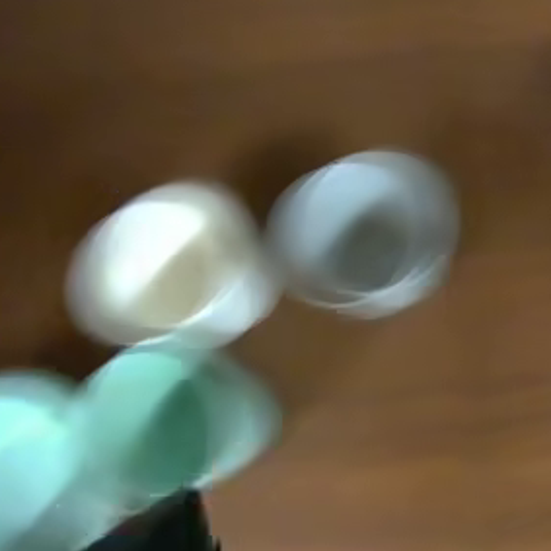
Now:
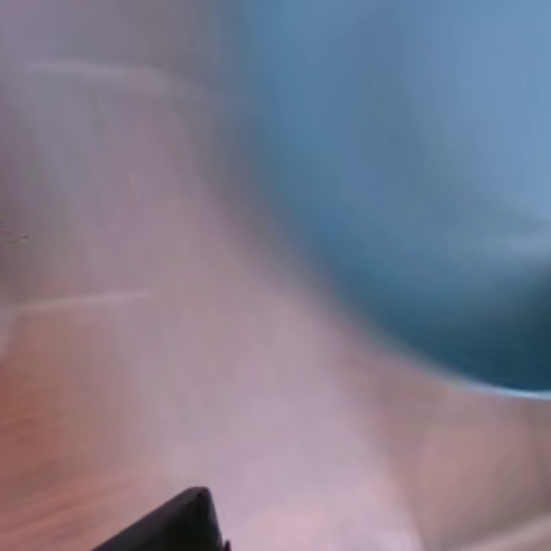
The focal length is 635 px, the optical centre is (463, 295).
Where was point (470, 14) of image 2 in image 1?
out of view
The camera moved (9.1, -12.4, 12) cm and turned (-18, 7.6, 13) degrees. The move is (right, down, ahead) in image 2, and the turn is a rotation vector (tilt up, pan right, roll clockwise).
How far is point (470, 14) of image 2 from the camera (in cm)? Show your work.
Match in image 1: out of view, so can't triangulate
Depth ≈ 23.4 cm
